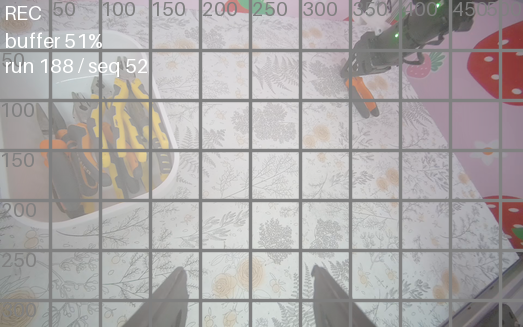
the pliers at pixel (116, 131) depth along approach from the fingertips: 6.0 inches
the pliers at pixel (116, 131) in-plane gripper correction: left by 6.5 inches / up by 1.1 inches
